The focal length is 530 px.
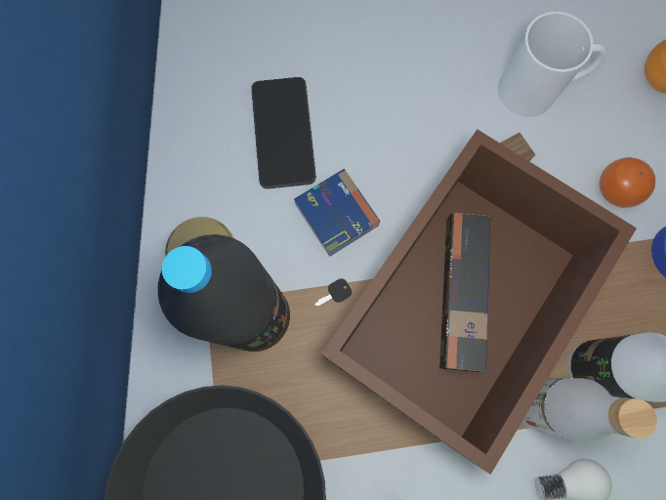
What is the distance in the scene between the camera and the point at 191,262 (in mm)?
364

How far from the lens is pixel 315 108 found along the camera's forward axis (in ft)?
2.40

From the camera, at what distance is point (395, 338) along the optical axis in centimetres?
65.5

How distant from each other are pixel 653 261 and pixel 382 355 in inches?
14.46

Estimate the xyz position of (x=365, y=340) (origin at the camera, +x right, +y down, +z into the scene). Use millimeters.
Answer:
(40, 111, 655)

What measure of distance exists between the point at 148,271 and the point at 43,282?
0.13 meters

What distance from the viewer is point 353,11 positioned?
76.4 centimetres

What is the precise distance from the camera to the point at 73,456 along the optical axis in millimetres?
632

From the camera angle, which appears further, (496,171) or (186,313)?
(496,171)

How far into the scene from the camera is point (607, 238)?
0.58m

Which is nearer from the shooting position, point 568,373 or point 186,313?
point 186,313

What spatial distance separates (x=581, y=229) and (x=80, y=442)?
64.6 centimetres

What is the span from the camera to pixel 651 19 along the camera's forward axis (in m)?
0.76

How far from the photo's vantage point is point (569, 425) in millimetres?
487

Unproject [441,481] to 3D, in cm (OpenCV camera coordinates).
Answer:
(12.8, 27.1, 62.0)

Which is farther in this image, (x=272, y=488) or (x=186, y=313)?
(x=272, y=488)

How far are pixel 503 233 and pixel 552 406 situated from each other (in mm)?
246

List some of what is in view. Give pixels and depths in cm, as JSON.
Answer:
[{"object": "bulb", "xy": [577, 483], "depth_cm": 57.8}, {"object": "bottle", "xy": [222, 295], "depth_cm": 39.8}, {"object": "box", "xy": [466, 293], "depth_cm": 63.0}]
